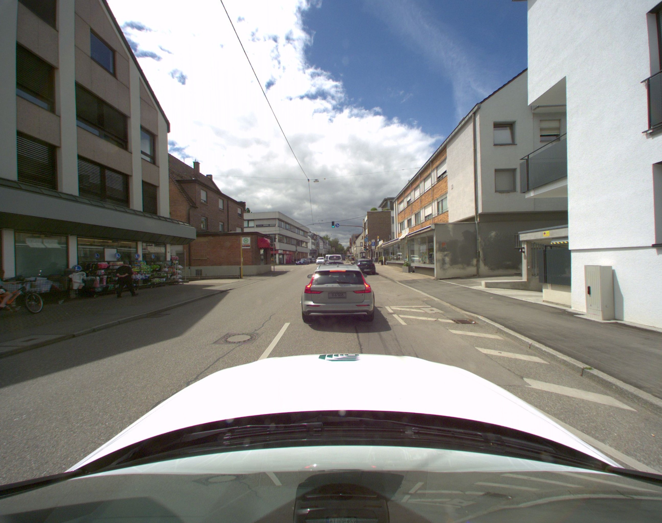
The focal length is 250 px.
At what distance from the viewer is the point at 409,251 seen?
2299cm

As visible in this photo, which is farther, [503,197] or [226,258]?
[226,258]

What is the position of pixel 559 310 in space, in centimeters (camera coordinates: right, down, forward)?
(584, 131, 645)

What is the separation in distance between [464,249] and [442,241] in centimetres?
134

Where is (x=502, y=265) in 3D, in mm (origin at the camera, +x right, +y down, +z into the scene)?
(10131, 312, 15074)

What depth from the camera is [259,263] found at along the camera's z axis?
2554cm

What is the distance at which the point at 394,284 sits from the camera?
581 inches

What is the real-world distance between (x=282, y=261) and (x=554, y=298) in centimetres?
5960

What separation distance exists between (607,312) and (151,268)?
1831 cm

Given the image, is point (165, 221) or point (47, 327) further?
point (165, 221)

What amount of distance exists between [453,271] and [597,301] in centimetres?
962

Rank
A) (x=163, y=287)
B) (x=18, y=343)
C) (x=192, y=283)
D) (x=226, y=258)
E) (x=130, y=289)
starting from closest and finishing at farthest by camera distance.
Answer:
1. (x=18, y=343)
2. (x=130, y=289)
3. (x=163, y=287)
4. (x=192, y=283)
5. (x=226, y=258)

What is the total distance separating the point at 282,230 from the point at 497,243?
50.5 m

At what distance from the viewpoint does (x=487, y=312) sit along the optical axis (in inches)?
262

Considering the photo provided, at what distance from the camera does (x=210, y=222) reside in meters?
28.7

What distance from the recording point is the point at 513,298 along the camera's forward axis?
8443 millimetres

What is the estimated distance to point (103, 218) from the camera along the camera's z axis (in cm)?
1033

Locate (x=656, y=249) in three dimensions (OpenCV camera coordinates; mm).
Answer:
(6180, -200, 4769)

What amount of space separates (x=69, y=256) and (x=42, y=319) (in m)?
4.23

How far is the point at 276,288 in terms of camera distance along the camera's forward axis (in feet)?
46.9

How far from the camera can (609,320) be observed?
5456 millimetres

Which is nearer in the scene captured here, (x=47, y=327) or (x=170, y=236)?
(x=47, y=327)

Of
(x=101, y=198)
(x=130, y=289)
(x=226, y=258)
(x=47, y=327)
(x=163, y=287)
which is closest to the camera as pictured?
(x=47, y=327)
